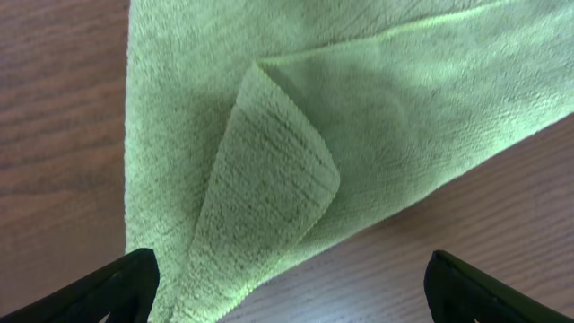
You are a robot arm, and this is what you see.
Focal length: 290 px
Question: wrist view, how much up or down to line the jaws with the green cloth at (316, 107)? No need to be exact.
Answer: You need 3 cm up.

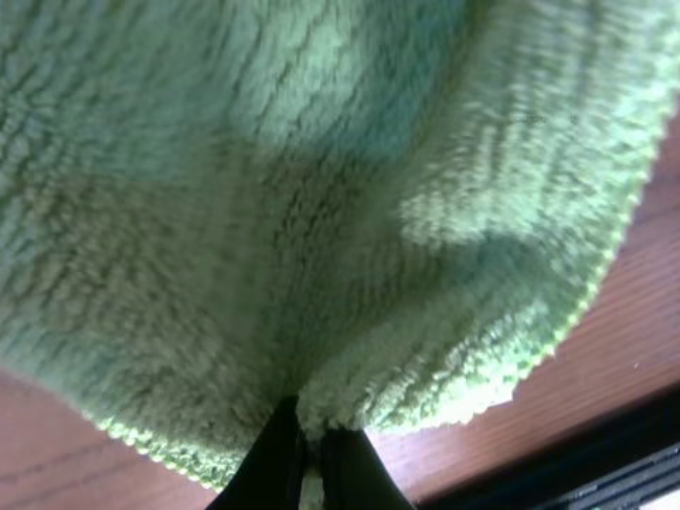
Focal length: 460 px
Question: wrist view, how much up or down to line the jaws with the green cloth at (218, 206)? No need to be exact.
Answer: You need 4 cm up.

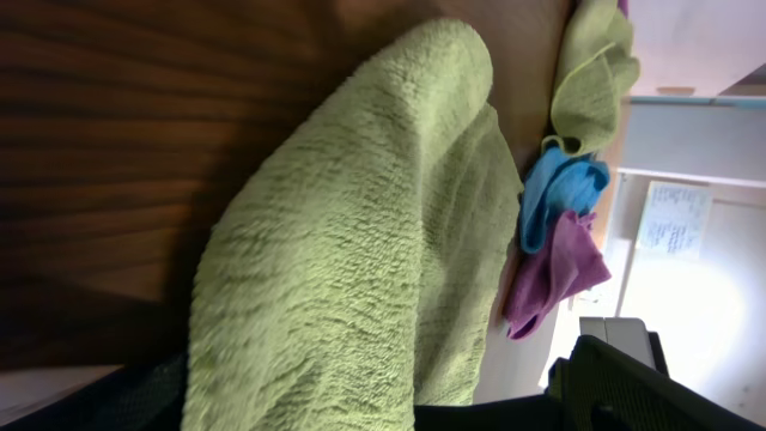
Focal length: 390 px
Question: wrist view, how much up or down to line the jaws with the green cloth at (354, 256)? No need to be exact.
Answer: You need 1 cm up.

